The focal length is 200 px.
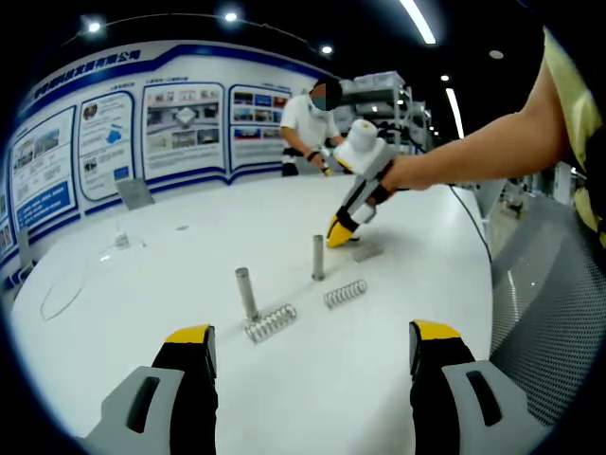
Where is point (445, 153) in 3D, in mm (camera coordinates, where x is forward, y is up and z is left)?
(219, 113, -194)

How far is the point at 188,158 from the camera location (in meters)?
1.77

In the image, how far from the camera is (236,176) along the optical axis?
226.5 cm

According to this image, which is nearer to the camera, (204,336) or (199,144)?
(204,336)

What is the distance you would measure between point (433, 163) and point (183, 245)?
461mm

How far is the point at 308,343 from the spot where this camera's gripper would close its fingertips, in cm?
6.1

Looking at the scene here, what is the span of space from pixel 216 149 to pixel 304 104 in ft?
4.08

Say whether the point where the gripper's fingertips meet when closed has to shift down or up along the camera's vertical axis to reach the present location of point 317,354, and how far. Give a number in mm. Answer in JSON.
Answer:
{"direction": "down", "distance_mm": 45}

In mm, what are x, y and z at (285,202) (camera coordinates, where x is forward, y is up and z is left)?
(647, 100, 75)

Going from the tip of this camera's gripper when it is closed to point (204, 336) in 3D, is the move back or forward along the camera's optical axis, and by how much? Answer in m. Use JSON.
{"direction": "back", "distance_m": 0.031}

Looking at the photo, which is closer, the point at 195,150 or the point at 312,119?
the point at 312,119

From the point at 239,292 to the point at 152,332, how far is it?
0.12 meters

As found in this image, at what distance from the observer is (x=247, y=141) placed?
2.21 meters

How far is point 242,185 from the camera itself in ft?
3.50

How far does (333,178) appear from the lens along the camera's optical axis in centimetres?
121.1

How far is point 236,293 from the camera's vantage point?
0.739 ft

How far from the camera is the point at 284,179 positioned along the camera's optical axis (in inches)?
47.61

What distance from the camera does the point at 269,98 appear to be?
2.19 meters

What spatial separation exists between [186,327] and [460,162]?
0.40 meters

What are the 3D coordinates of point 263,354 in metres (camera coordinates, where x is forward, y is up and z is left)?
(0.147, -0.105, 0.039)

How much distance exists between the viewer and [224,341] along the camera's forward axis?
0.16 meters

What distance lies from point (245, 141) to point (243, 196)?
5.944 feet

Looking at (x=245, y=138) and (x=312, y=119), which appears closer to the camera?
(x=312, y=119)

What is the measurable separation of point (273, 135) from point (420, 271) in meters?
2.65

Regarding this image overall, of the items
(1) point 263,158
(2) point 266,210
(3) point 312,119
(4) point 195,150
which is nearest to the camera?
(2) point 266,210

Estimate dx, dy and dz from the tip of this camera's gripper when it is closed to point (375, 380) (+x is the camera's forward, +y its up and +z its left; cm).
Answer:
(0.4, -5.7, -4.9)

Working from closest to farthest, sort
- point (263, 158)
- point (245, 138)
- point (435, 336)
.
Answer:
point (435, 336)
point (245, 138)
point (263, 158)
